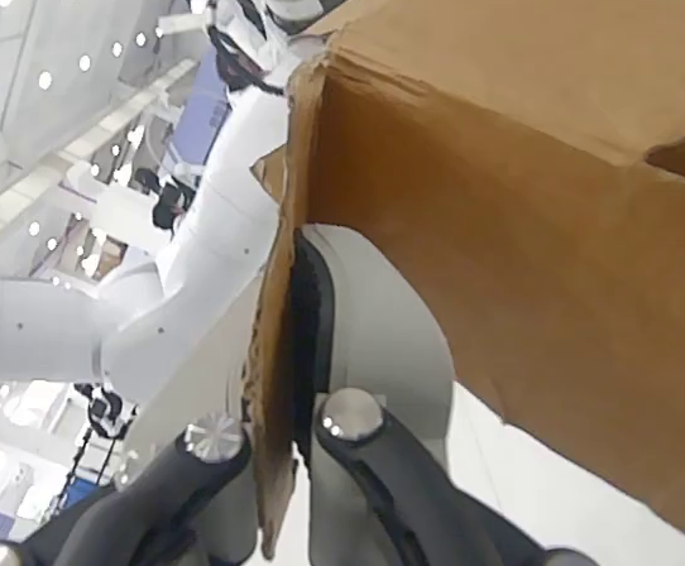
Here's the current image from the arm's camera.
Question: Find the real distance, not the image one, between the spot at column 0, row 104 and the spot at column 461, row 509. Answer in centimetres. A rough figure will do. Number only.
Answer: 713

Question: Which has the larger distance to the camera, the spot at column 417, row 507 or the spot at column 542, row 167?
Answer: spot at column 542, row 167

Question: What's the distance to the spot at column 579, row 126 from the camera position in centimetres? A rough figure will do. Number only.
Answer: 12

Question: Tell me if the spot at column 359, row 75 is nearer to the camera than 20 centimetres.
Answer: Yes

